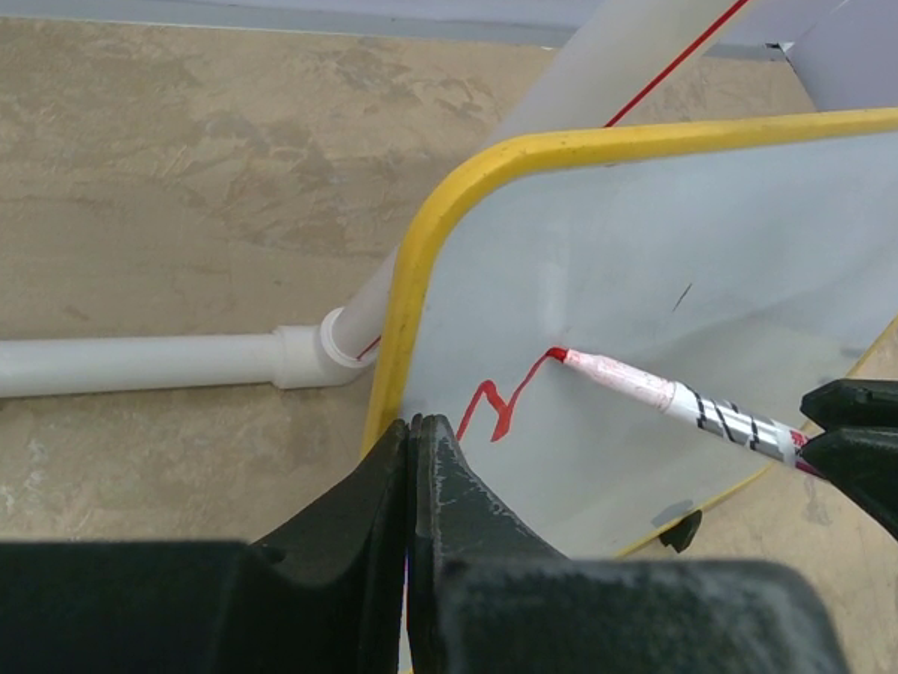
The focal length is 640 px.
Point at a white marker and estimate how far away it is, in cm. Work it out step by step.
Position in the image: (716, 416)
Opposite edges: (551, 349), (799, 450)
Size in the image = √((799 - 551)² + (450 - 349)²) = 268 px
Real size ≈ 7.0 cm
Depth = focal length · real size / size in the image = 640 · 7.0 / 268 = 16.7 cm
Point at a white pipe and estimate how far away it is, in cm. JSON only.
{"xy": [667, 9], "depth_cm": 13.7}
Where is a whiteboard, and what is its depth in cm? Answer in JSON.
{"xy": [723, 266], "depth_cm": 20.0}
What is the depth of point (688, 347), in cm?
22.3
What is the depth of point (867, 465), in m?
0.154
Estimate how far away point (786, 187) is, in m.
0.189
